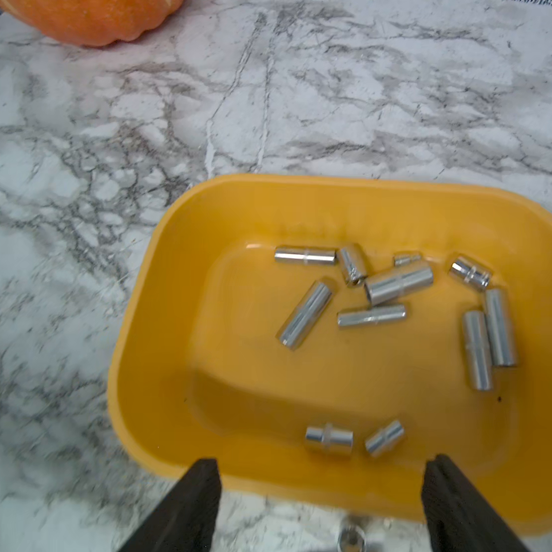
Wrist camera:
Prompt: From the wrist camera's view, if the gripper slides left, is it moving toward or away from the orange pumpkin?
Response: toward

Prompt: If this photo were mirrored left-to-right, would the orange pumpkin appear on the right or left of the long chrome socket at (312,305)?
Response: right

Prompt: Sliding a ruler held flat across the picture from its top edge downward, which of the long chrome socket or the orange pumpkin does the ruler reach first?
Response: the orange pumpkin

